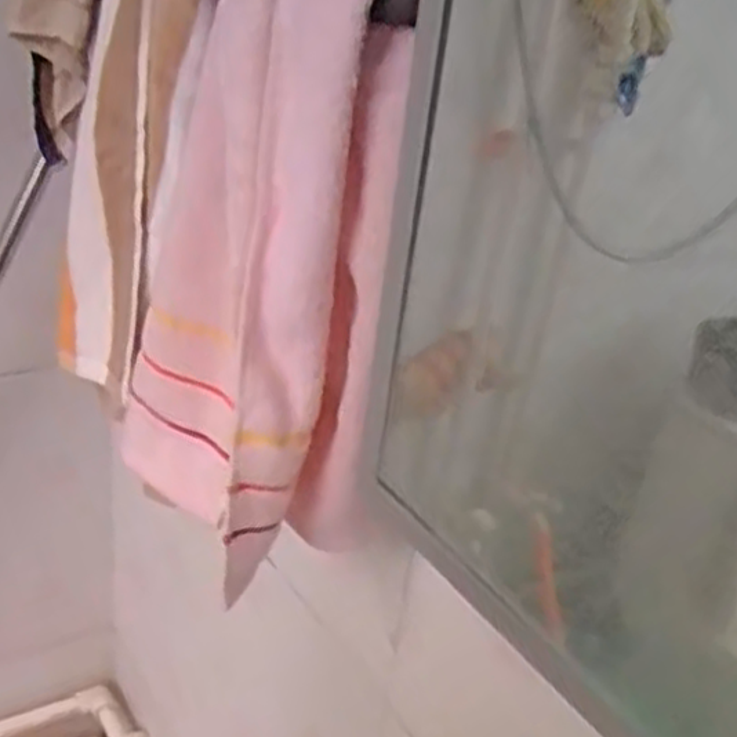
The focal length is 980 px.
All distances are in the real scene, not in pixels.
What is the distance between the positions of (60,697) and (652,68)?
3.999 feet

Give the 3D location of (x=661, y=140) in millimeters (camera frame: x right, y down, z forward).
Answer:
(432, -337, 1491)

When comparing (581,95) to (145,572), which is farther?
(581,95)

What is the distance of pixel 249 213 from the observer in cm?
51.8

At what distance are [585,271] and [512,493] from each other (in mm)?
485

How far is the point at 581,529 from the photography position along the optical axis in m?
1.918

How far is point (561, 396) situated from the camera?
175.3 centimetres

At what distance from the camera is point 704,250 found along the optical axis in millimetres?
1589

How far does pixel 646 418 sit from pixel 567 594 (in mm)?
406

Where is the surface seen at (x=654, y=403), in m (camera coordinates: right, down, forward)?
(0.508, 0.063, 1.787)

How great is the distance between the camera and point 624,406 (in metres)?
1.786

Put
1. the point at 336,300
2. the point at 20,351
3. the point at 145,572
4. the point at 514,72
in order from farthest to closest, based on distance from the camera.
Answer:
the point at 514,72 → the point at 145,572 → the point at 20,351 → the point at 336,300

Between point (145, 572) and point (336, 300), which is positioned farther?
point (145, 572)

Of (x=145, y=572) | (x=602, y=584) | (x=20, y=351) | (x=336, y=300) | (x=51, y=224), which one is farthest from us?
(x=602, y=584)

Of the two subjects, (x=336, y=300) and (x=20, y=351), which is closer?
(x=336, y=300)

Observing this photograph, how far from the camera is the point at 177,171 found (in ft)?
1.894

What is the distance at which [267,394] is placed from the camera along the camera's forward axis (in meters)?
0.544

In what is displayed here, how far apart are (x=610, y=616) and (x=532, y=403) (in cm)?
51.8

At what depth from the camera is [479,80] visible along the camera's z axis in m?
1.354

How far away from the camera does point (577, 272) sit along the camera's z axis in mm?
1598

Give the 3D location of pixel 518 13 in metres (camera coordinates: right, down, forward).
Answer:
(0.194, -0.463, 1.306)

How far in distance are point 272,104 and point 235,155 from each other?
0.037 meters

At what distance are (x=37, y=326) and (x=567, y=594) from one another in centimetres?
127.9
